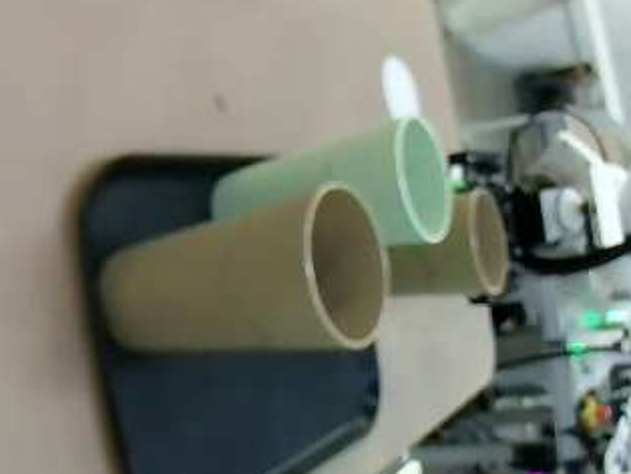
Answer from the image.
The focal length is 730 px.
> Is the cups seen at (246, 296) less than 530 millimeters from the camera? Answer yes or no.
Yes.
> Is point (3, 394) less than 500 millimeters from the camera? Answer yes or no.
Yes.
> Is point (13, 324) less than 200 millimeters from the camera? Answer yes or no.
No.
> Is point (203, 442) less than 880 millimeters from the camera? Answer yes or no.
Yes.
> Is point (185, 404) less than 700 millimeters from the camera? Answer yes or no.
Yes.
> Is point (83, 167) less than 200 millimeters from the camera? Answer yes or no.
No.
